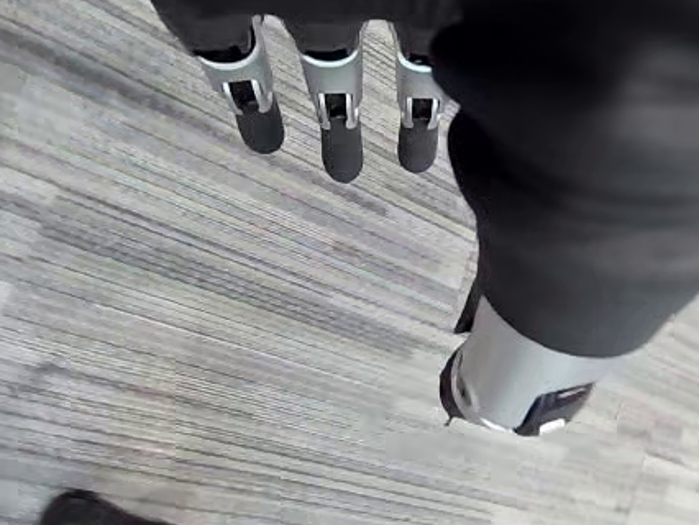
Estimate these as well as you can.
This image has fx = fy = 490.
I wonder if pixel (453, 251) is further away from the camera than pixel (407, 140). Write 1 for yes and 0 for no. 1
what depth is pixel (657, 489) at 86.2 cm
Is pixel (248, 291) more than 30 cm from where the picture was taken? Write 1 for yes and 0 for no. 1
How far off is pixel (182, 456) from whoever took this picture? 57.9 cm
